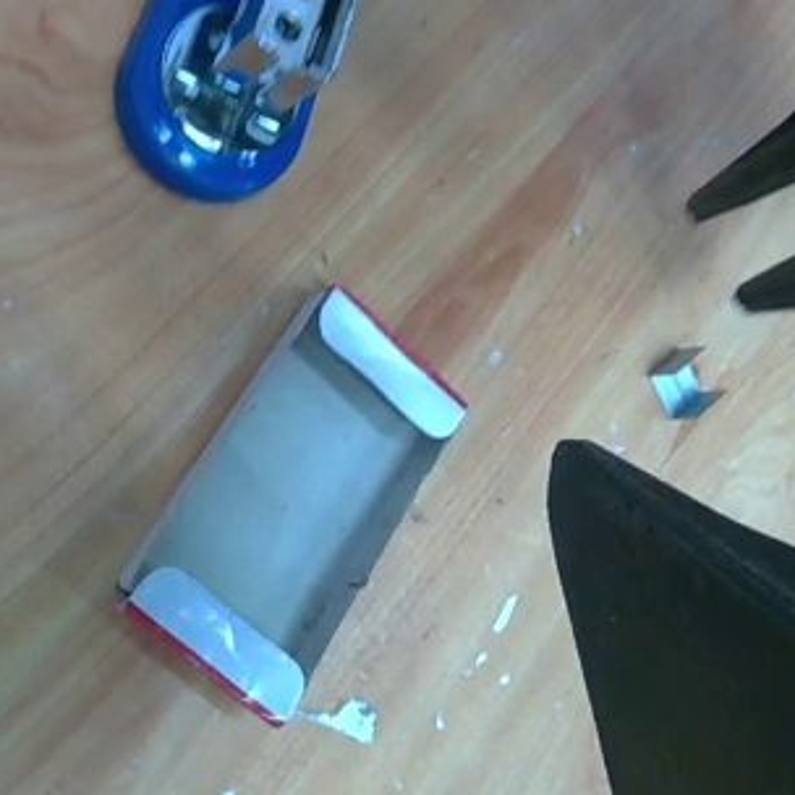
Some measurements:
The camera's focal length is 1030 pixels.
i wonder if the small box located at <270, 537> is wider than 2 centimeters Yes.
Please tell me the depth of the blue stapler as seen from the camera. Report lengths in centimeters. About 16.8 centimeters.
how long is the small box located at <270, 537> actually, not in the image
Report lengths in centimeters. About 6.9 centimeters.
